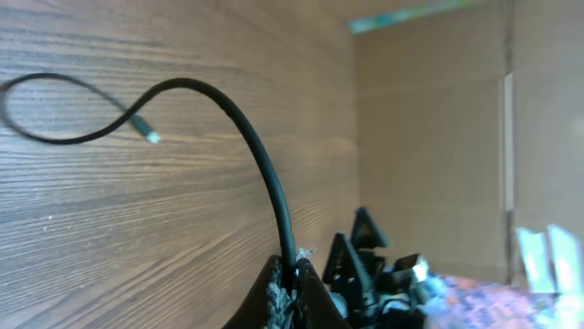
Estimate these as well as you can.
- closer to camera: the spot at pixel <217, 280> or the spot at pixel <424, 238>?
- The spot at pixel <217, 280>
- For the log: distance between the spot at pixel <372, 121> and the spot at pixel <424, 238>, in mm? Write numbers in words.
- Four hundred twenty-nine millimetres
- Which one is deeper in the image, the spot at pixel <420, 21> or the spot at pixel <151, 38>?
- The spot at pixel <420, 21>
